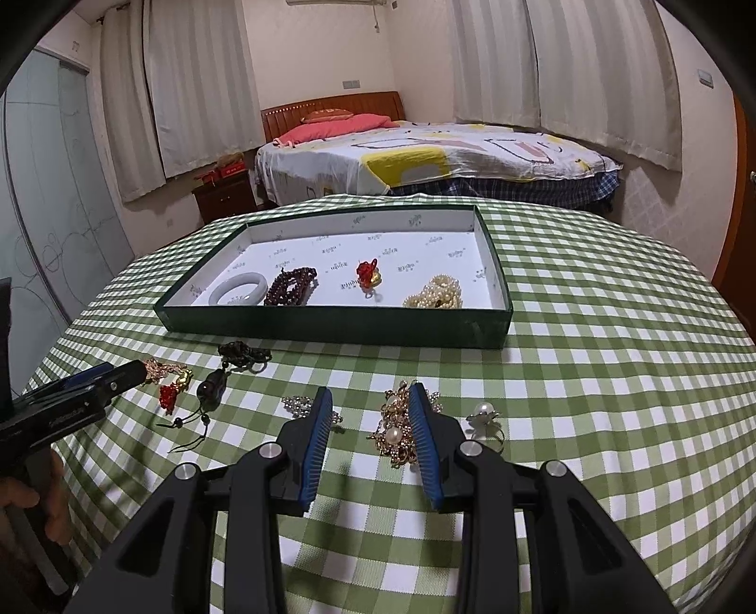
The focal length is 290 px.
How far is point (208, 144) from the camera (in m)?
1.755
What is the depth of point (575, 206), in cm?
89.6
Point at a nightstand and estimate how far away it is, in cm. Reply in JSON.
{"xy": [222, 194], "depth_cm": 182.7}
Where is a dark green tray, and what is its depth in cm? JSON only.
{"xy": [331, 326], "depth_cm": 20.4}
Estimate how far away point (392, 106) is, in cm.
226.2
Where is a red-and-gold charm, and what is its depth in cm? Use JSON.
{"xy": [367, 274], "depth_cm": 25.8}
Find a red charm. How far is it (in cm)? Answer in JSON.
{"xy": [169, 395], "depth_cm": 18.1}
